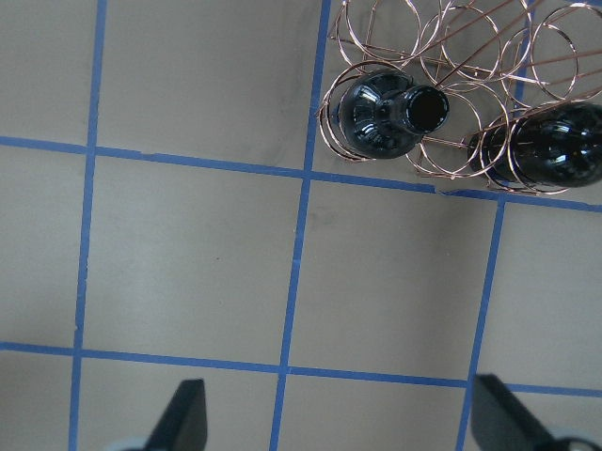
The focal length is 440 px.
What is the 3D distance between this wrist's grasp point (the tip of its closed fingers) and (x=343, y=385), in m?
0.404

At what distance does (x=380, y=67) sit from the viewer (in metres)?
0.488

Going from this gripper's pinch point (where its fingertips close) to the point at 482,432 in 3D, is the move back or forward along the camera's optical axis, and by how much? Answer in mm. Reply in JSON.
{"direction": "back", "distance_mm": 23}

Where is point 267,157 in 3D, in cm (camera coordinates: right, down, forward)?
(-4.0, -8.0, 49.7)

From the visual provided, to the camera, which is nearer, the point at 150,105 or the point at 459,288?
the point at 150,105

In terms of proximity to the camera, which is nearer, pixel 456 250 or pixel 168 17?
pixel 168 17

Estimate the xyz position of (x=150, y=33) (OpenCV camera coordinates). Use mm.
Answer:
(-165, -211, 472)

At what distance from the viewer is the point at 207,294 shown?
1.684ft

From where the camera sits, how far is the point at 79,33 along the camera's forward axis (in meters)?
0.468

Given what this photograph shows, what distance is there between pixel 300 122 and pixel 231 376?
31.2 cm

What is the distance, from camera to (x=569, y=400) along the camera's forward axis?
0.559 metres

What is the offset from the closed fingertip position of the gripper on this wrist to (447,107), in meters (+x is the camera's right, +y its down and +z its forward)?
(0.071, -0.127, 0.091)

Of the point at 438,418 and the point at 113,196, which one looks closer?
the point at 113,196

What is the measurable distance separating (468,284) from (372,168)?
184mm

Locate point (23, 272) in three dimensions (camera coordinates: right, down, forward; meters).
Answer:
(-0.319, 0.051, 0.497)

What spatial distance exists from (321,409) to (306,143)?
1.066 ft

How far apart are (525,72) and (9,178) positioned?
23.48 inches

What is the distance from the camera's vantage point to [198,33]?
0.475 metres

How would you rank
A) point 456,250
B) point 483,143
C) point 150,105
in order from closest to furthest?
point 483,143
point 150,105
point 456,250

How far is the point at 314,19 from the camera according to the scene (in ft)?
1.572

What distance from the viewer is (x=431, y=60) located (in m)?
0.493

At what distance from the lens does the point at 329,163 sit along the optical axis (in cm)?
50.2

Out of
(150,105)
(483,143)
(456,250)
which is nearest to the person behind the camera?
(483,143)

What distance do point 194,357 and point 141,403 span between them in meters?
0.085

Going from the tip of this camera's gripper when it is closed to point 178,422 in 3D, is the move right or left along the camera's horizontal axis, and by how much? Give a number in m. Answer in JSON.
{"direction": "left", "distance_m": 0.046}

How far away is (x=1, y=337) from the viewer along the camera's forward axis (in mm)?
504

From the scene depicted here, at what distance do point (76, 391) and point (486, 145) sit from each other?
53.9cm
